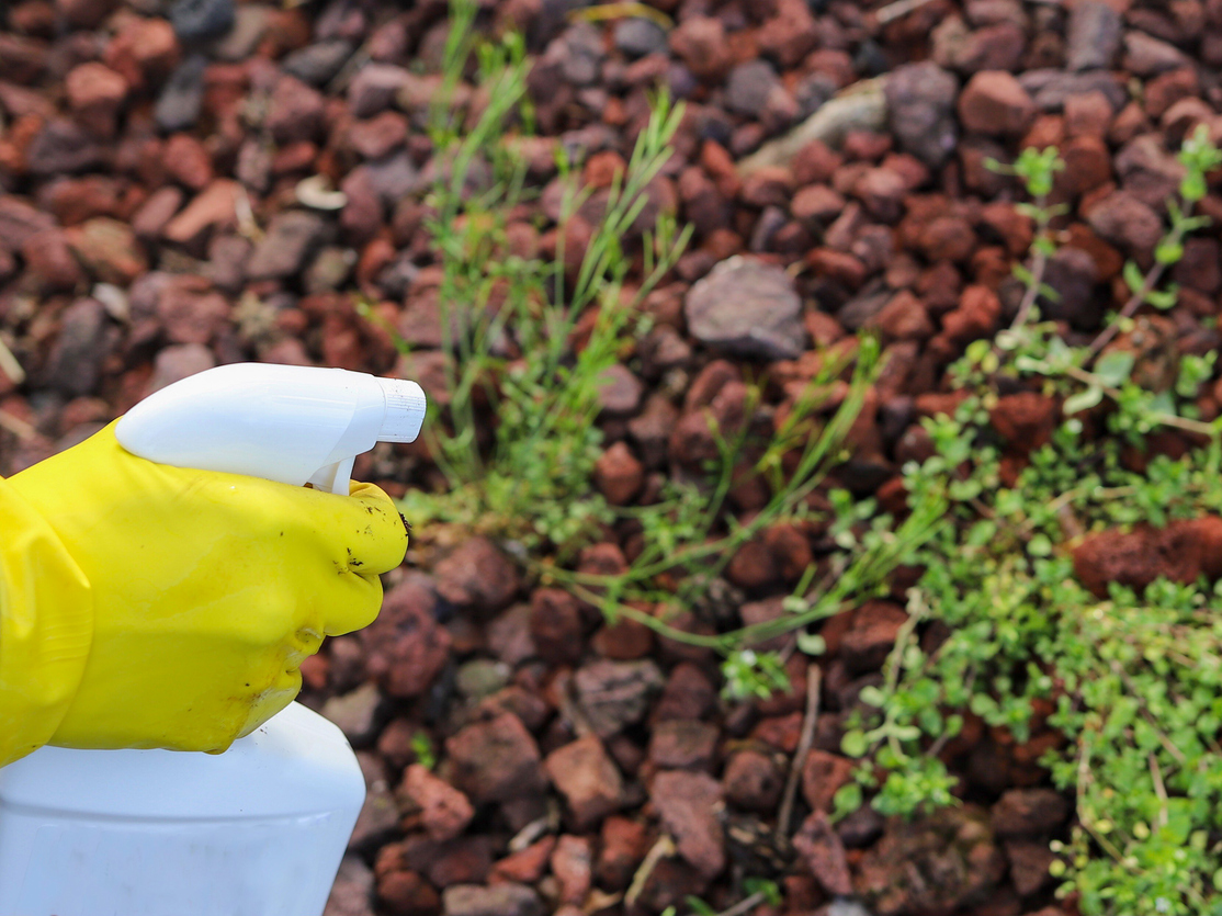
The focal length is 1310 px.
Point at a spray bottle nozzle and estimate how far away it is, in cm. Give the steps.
Location: (274, 421)
Opposite edges: (117, 427), (422, 416)
Apparent span = √((422 − 117)² + (427 − 416)²) = 305 px
Actual span ≈ 9.4 cm
Distance = focal length × actual span ÷ apparent span = 1310 × 9.4 ÷ 305 = 40.4 cm
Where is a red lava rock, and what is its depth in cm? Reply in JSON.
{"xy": [1154, 554], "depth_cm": 61.8}
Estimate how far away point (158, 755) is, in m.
0.414
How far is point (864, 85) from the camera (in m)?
0.790
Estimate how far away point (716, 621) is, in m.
0.672
